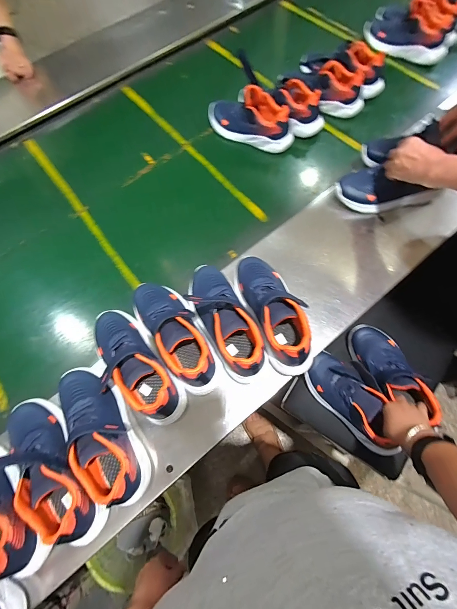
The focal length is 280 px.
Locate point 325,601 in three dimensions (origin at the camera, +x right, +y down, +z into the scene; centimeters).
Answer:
(6.0, 18.4, 17.6)

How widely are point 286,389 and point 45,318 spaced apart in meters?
0.586

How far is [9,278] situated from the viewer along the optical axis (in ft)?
2.231

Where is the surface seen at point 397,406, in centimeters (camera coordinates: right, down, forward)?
(32.1, 19.3, 53.8)

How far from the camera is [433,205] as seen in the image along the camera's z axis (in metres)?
0.679

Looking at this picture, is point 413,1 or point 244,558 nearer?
point 244,558

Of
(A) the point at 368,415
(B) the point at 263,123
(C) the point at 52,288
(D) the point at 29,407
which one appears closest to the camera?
(D) the point at 29,407

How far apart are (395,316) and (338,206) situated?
34.3cm

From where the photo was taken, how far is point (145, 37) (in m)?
1.085

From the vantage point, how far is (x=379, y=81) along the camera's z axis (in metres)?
0.852

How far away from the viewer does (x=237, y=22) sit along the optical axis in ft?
3.723

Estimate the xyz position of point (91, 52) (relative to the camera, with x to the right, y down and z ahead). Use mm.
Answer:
(-515, -949, 1069)

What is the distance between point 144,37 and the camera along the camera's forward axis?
1.085 m

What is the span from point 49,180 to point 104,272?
1.213ft

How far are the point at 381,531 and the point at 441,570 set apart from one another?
0.037m

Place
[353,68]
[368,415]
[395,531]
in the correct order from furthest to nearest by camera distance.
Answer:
[353,68], [368,415], [395,531]

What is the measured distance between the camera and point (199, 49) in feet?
3.149

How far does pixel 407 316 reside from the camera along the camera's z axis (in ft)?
2.516

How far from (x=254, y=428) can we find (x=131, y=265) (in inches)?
31.52

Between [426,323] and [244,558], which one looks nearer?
[244,558]

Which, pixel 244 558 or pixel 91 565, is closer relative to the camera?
pixel 244 558

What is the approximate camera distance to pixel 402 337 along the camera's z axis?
2.526 ft

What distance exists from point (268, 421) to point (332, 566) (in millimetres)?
1004
